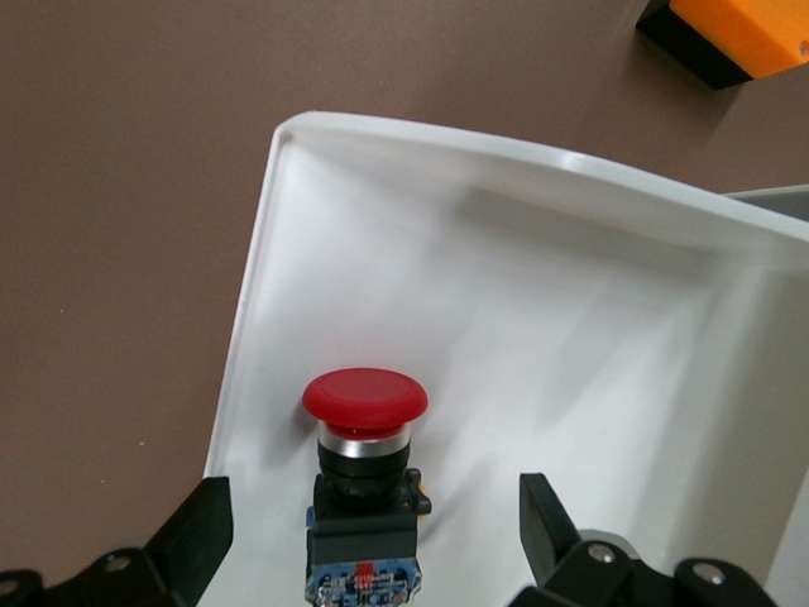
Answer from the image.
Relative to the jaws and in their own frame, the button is 0.2 centimeters to the left, 3.3 centimeters up and 1.6 centimeters back.
